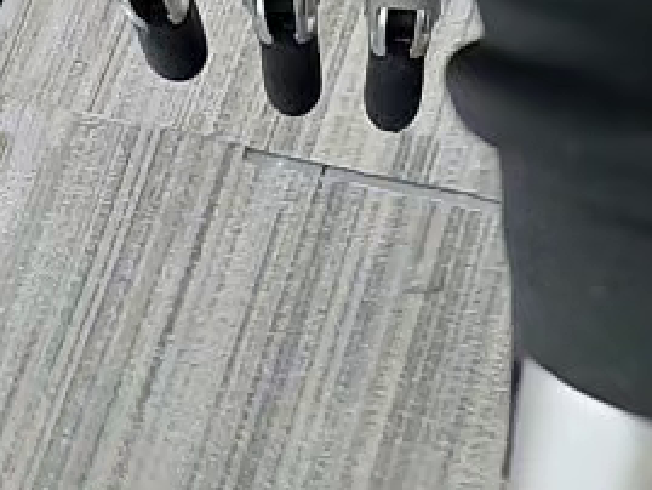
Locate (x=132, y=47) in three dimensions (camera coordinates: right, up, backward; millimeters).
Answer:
(-191, 194, -765)

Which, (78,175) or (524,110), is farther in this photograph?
(78,175)

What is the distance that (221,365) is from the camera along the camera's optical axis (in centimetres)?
62.6

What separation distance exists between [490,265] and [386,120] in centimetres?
40.5

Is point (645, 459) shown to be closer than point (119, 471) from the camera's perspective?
Yes

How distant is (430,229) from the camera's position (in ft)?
1.97

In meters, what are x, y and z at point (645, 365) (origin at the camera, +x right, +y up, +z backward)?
(0.032, -0.012, -0.075)

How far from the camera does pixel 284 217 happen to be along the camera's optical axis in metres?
0.65

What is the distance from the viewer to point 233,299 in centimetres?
64.2

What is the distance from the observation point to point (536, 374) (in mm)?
87

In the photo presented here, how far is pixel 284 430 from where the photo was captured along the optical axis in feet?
1.93

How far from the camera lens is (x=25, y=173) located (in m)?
0.77

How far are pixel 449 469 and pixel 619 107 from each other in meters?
0.51

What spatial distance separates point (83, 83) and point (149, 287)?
23.7cm

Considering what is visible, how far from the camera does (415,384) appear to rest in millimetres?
565

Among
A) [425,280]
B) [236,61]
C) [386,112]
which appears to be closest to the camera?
[386,112]

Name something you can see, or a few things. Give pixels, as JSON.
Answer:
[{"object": "floor", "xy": [156, 488]}]

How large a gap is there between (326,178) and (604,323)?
0.58m
